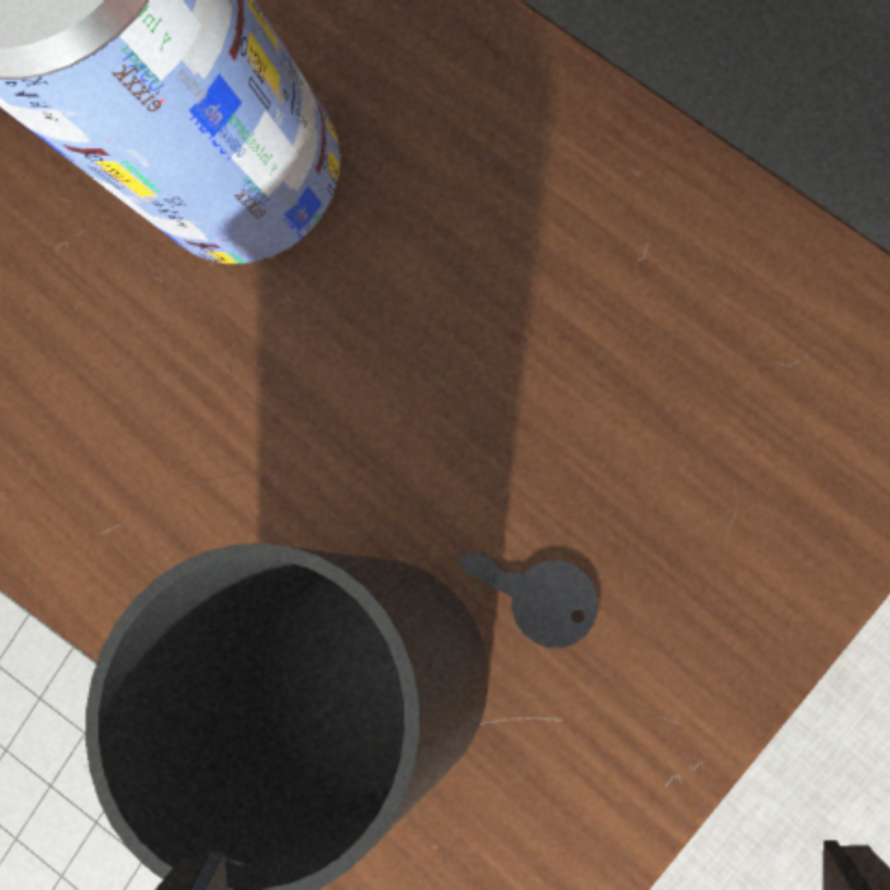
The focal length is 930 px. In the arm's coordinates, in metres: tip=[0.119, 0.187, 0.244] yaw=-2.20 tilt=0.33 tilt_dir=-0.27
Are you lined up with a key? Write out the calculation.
Key: at (542, 597)
Where the gripper would land: (578, 728)
Gap right in the picture ≈ -0.009 m
Gap up in the picture ≈ 0.038 m
Picture right, in the arm's axes = (cos(yaw), sin(yaw)) = (cos(-2.20), sin(-2.20)) = (-0.589, -0.808)
Picture up, in the arm's axes = (-sin(yaw), cos(yaw)) = (0.808, -0.589)
Move = gap right × picture right + gap up × picture up = -0.009 × (-0.589, -0.808) + 0.038 × (0.808, -0.589) = (0.036, -0.015) m
New position = tip + move = (0.119, 0.187) + (0.036, -0.015) = (0.155, 0.172) m
Distance to move = √(0.036² + (-0.015)²) = 0.039 m
Lined up (within 0.02 m)? 0.039 ≥ 0.02, so no
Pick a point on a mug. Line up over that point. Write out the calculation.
Mug: at (280, 711)
Where the gripper would land: (578, 728)
Gap right in the picture ≈ -0.089 m
Gap up in the picture ≈ 0.005 m
Picture right, in the arm's axes = (cos(yaw), sin(yaw)) = (cos(-2.20), sin(-2.20)) = (-0.589, -0.808)
Picture up, in the arm's axes = (-sin(yaw), cos(yaw)) = (0.808, -0.589)
Move = gap right × picture right + gap up × picture up = -0.089 × (-0.589, -0.808) + 0.005 × (0.808, -0.589) = (0.056, 0.069) m
New position = tip + move = (0.119, 0.187) + (0.056, 0.069) = (0.175, 0.256) m
Distance to move = √(0.056² + 0.069²) = 0.089 m
Lined up already (within 0.02 m)? 0.089 ≥ 0.02, so no
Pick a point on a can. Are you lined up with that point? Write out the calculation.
Can: at (156, 108)
Where the gripper would land: (578, 728)
Gap right in the picture ≈ -0.088 m
Gap up in the picture ≈ 0.153 m
Picture right, in the arm's axes = (cos(yaw), sin(yaw)) = (cos(-2.20), sin(-2.20)) = (-0.589, -0.808)
Picture up, in the arm's axes = (-sin(yaw), cos(yaw)) = (0.808, -0.589)
Move = gap right × picture right + gap up × picture up = -0.088 × (-0.589, -0.808) + 0.153 × (0.808, -0.589) = (0.175, -0.019) m
New position = tip + move = (0.119, 0.187) + (0.175, -0.019) = (0.294, 0.168) m
Distance to move = √(0.175² + (-0.019)²) = 0.176 m
Lined up (within 0.02 m)? 0.176 ≥ 0.02, so no
